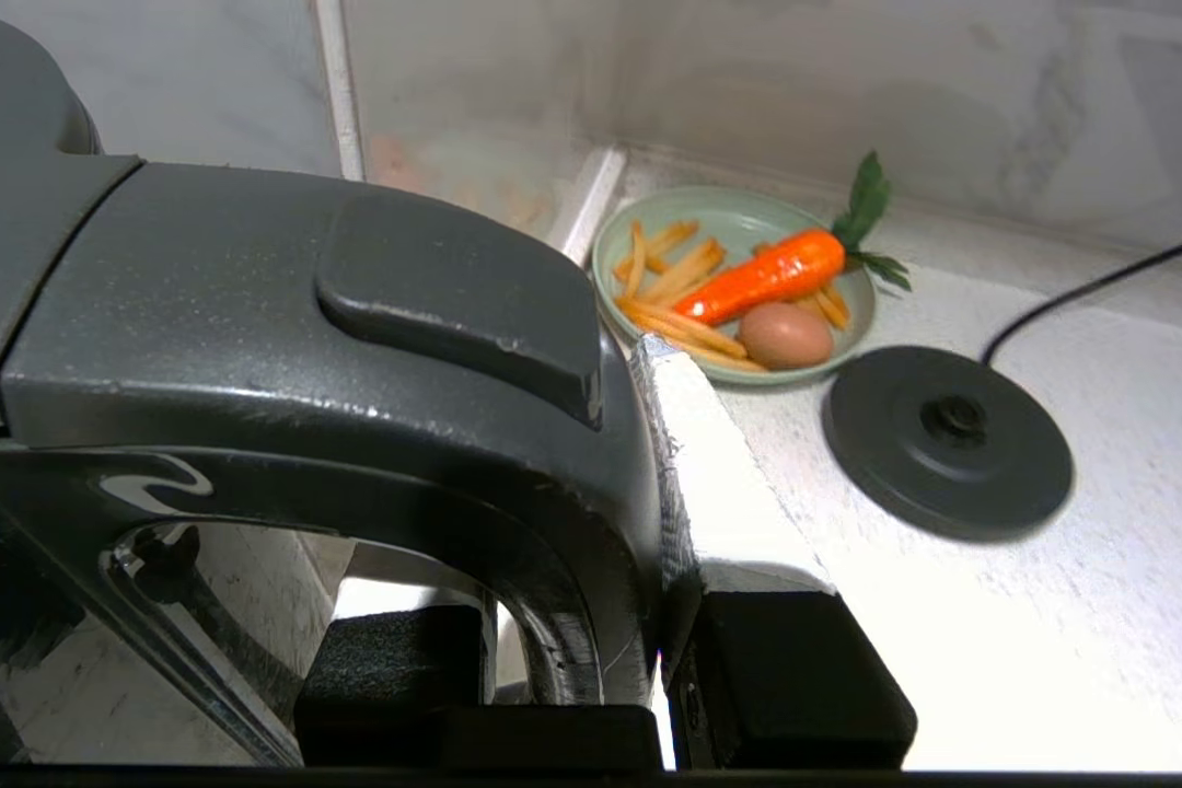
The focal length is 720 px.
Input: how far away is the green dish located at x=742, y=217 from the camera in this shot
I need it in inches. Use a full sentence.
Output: The green dish located at x=742, y=217 appears at a camera distance of 22.0 inches.
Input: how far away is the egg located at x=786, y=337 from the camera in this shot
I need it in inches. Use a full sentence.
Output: The egg located at x=786, y=337 appears at a camera distance of 17.7 inches.
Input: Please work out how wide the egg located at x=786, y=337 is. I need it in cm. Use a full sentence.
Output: The breadth of the egg located at x=786, y=337 is about 5.6 centimetres.
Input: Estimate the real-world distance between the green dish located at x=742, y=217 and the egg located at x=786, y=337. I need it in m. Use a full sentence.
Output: The distance of the green dish located at x=742, y=217 from the egg located at x=786, y=337 is about 0.151 metres.
